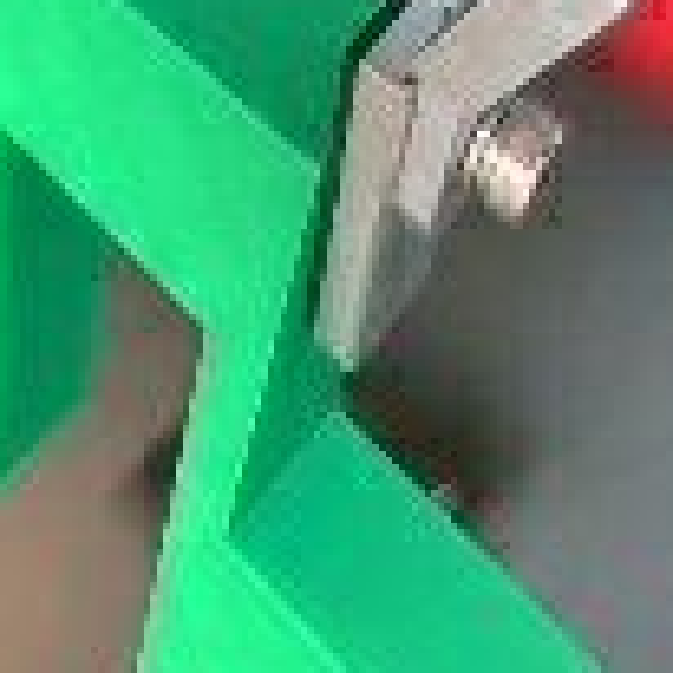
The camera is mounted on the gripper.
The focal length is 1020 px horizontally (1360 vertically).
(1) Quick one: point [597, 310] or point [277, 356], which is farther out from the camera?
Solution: point [597, 310]
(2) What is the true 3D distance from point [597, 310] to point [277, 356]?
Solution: 294mm
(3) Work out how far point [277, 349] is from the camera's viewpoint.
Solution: 135mm
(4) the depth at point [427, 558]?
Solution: 165mm
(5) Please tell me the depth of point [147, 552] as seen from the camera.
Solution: 441mm
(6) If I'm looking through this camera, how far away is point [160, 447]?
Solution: 414mm
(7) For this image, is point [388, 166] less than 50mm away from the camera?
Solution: nope
